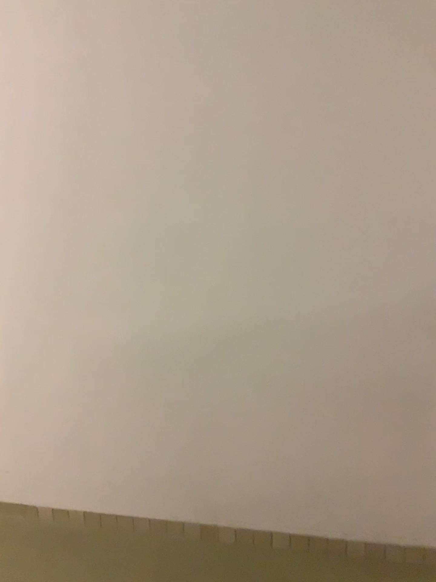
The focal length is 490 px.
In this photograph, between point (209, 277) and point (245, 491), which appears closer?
point (209, 277)

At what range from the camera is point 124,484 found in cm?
208

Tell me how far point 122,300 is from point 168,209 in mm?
405

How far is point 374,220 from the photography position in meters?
1.66

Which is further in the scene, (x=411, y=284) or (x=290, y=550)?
(x=290, y=550)

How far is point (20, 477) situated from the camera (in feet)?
7.16

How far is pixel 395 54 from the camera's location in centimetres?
155

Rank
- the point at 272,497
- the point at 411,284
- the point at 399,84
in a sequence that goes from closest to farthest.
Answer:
the point at 399,84 → the point at 411,284 → the point at 272,497

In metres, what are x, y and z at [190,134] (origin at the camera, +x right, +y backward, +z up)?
(-0.09, -1.72, 0.53)

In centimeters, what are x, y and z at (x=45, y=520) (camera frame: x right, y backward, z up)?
(-76, -214, -104)

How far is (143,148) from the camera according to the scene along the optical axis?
176cm

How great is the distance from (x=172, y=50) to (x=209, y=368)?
116 centimetres

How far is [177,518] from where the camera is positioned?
2.07 meters

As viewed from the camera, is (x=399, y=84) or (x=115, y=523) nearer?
(x=399, y=84)

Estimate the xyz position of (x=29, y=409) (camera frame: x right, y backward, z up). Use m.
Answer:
(-0.81, -2.10, -0.54)

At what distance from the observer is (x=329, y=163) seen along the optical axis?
65.1 inches

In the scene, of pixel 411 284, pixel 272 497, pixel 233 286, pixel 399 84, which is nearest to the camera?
pixel 399 84

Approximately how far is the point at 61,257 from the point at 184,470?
1005 mm

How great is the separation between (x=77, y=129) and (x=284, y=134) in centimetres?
76

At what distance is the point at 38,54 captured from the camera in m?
1.76

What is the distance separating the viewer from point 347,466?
1886 mm

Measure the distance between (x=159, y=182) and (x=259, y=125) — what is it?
410 millimetres

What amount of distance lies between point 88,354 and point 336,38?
4.83ft
